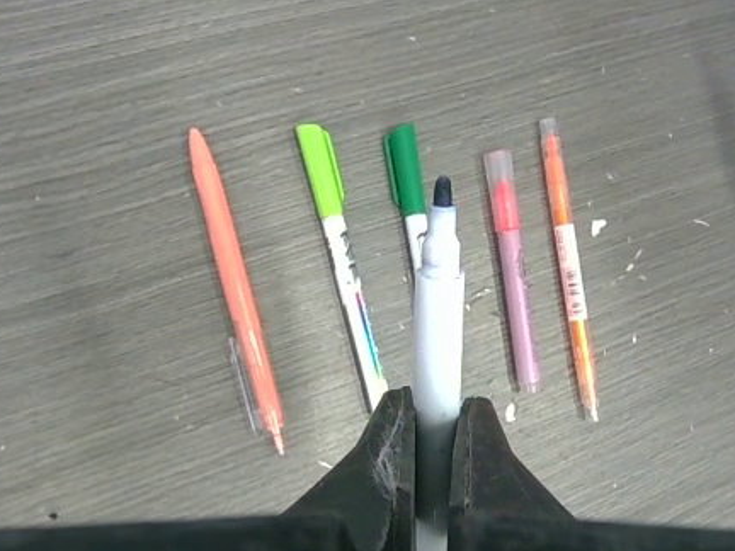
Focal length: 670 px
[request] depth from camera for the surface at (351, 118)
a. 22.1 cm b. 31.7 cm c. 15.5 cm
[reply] b
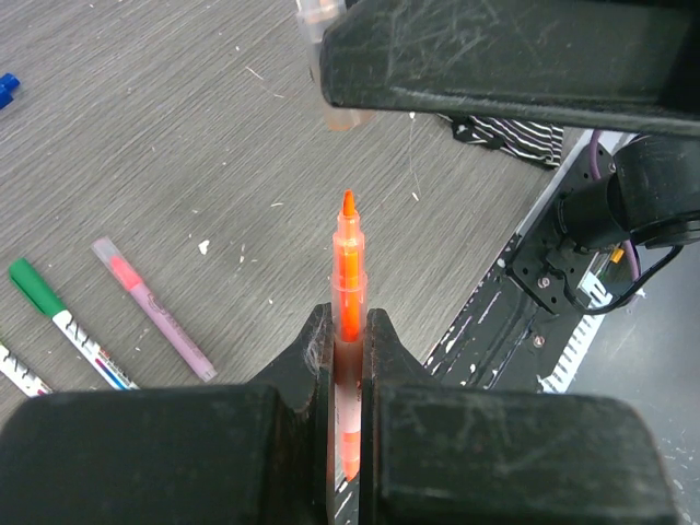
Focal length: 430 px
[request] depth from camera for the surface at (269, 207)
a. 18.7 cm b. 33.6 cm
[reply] b
